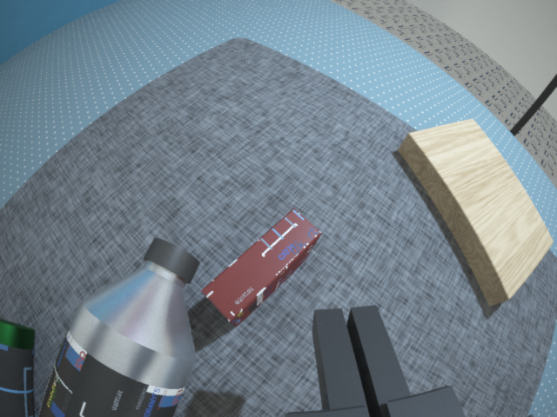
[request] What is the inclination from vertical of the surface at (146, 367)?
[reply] Approx. 52 deg.
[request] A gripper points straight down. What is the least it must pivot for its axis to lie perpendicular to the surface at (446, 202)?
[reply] Approx. 90 deg.
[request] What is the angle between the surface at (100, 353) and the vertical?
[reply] Approx. 86 deg.
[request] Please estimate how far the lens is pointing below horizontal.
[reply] Approx. 62 deg.
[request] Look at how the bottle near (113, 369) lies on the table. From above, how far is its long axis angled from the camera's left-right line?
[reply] Approx. 70 deg.
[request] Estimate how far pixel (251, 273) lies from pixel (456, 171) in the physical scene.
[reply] Approx. 19.8 cm.
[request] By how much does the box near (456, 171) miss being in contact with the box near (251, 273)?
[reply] Approx. 13.1 cm.
